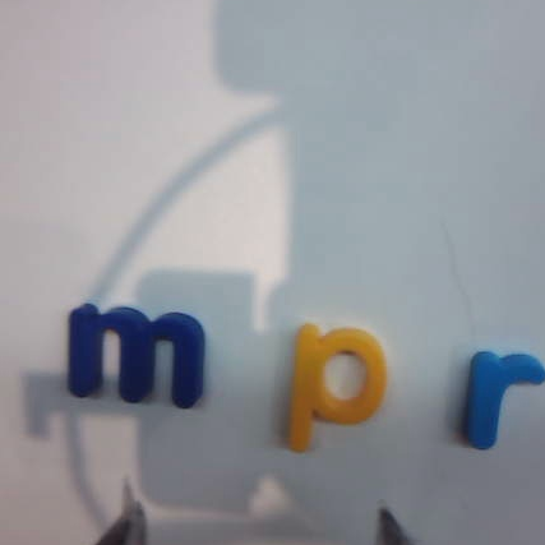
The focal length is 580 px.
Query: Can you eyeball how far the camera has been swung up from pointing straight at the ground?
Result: ~13°
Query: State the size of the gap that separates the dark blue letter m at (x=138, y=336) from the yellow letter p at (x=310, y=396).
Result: ~0.9 in
